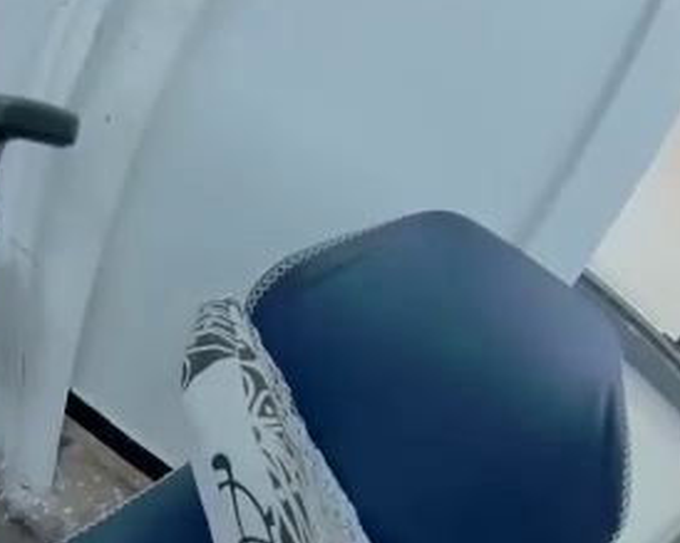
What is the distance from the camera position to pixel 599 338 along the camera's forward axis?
15.31 inches

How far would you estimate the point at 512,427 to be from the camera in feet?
1.159

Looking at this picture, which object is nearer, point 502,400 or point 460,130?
point 502,400

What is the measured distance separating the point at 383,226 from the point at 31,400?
661mm

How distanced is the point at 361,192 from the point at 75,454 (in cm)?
85.6

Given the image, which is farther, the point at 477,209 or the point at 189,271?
the point at 189,271

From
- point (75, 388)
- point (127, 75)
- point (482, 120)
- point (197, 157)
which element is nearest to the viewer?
point (127, 75)

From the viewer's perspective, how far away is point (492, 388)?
1.204 feet

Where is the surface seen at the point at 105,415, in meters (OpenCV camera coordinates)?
(-0.582, 0.325, 0.768)

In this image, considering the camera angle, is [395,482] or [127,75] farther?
[127,75]

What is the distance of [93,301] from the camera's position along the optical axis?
2.469ft

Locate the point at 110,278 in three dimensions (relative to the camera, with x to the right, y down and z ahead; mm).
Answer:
(-488, -10, 739)

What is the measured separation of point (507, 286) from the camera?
0.411m

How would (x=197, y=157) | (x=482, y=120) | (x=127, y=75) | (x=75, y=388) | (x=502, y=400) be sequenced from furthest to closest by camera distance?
(x=75, y=388) → (x=197, y=157) → (x=482, y=120) → (x=127, y=75) → (x=502, y=400)

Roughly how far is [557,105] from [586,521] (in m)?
0.570

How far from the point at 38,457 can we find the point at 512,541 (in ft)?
2.772

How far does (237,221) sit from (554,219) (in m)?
0.509

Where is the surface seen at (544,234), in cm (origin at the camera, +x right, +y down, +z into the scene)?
(30.3, -6.8, 56.1)

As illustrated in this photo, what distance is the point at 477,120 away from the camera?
592mm

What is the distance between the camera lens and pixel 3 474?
0.526 metres

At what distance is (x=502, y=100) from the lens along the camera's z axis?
58.3 centimetres

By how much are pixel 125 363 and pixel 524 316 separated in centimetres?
77.7

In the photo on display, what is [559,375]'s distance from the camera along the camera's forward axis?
1.204 feet
